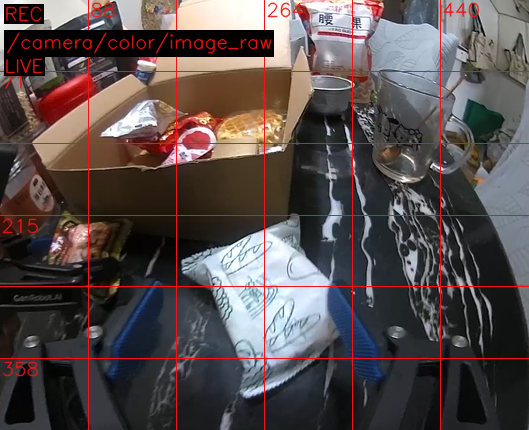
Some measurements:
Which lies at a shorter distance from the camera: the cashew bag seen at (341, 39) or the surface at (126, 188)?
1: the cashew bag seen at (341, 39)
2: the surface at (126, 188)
2
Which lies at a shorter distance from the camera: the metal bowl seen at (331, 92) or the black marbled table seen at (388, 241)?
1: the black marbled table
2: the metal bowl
1
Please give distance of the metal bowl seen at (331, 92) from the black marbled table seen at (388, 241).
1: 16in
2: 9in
2
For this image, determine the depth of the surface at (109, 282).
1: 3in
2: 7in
2
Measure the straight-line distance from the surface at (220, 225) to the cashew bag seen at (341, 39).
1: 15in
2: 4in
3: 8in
1
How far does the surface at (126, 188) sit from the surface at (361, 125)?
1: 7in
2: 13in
2
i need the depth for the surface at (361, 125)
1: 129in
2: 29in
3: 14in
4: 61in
3
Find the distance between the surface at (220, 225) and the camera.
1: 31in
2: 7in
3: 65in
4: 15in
2
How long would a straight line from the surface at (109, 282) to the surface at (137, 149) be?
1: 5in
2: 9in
2
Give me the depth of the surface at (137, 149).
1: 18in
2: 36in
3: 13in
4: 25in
3
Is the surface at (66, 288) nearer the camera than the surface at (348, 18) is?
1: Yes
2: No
1
